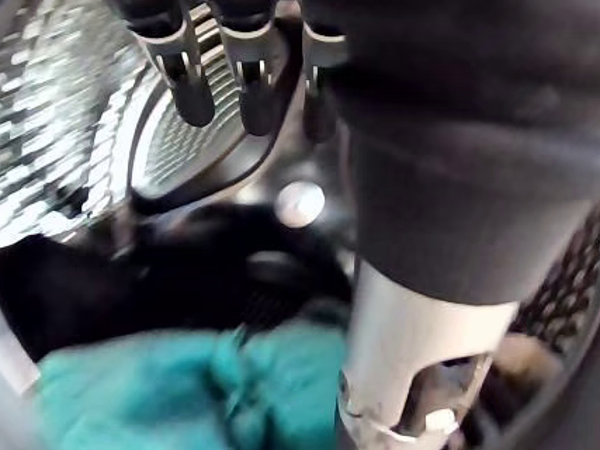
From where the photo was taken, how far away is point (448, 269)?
75 millimetres

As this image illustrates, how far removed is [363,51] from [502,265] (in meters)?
0.04

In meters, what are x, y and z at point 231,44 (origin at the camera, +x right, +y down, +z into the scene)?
(-0.023, -0.060, 0.142)

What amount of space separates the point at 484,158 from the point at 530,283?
0.04 meters

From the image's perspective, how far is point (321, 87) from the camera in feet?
0.46

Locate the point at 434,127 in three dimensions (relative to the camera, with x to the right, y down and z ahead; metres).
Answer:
(0.017, -0.012, 0.054)

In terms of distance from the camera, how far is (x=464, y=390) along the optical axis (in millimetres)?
100

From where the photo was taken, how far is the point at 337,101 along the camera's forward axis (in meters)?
0.07

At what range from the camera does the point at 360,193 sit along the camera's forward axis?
0.08m

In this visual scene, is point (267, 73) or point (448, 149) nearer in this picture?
point (448, 149)

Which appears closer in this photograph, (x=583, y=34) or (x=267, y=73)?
(x=583, y=34)

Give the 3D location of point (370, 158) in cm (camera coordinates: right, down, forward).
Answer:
(1.1, -1.1, 7.0)

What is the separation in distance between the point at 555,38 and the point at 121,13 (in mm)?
106

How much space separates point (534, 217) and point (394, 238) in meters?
0.02

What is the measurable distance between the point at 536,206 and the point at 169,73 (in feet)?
0.45

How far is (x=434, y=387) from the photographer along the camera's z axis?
3.93 inches

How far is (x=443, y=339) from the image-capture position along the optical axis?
0.09 m

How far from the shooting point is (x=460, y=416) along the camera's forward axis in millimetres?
108

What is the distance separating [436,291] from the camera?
81 mm
